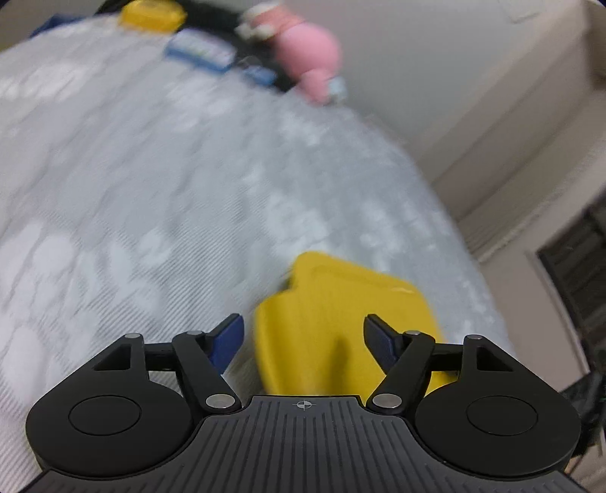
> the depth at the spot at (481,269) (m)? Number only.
1.65
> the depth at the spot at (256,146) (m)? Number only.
0.41
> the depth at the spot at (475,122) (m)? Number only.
1.26
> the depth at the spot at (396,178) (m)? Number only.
0.88
